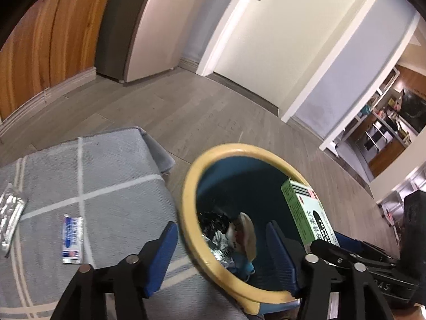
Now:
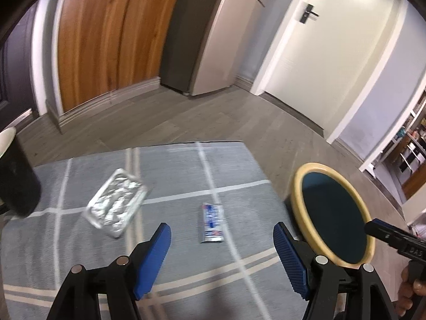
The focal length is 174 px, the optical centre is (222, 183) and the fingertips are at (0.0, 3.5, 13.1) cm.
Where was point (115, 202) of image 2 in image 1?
[2, 220]
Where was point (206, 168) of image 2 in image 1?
[79, 169]
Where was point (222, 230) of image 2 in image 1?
[78, 251]
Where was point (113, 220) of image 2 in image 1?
[2, 239]
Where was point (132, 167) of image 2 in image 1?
[19, 179]
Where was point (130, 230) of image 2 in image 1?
[13, 249]
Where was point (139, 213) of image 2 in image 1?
[17, 230]
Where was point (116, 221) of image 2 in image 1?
[3, 240]
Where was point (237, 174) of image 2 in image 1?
[113, 172]
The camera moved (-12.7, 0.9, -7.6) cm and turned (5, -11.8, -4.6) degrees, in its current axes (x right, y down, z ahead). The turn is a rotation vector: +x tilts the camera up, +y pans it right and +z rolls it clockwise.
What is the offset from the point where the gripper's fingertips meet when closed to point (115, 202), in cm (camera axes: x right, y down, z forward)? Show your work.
Same point in image 1: (2, 220)
Lens distortion: too large to triangulate
Depth by eye: about 19.9 cm
Right of the camera: about -14.1 cm
Down from the camera: about 2.5 cm
Offset = (right, down, depth) - fingertips = (-14.1, 2.5, 19.9) - (0.0, 3.5, 13.1) = (-14.1, -1.0, 6.8) cm
If I closed now, would that point be between the fingertips? no
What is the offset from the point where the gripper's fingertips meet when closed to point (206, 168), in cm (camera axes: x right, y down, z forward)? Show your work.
Same point in image 1: (79, 169)
Lens distortion: too large to triangulate
Depth by eye: about 29.3 cm
Right of the camera = (x - centre x) * depth / focal length = (206 - 222) * 29.3 / 174 = -2.7 cm
Down from the camera = (y - centre y) * depth / focal length = (168 - 183) * 29.3 / 174 = -2.5 cm
Offset = (right, down, depth) - fingertips = (-2.7, -2.5, 29.3) - (0.0, 3.5, 13.1) = (-2.7, -6.0, 16.2) cm
If I closed now, would that point be between the fingertips? no
